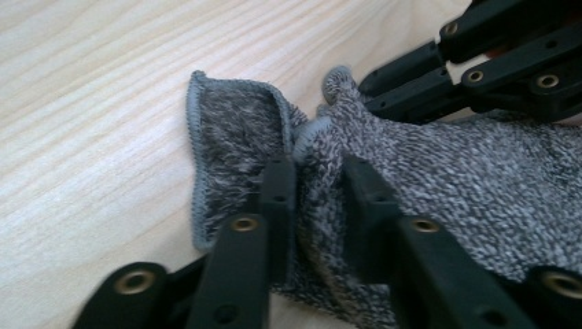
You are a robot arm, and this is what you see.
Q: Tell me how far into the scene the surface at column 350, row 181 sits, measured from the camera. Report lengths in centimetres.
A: About 8.8 centimetres.
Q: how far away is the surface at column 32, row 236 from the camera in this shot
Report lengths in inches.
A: That's 4.0 inches.
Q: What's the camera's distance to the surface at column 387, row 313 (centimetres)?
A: Approximately 8.6 centimetres.
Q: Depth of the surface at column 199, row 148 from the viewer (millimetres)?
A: It's about 129 millimetres away.
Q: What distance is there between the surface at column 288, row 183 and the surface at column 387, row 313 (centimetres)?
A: 4.8 centimetres
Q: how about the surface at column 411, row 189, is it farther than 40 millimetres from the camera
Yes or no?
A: yes
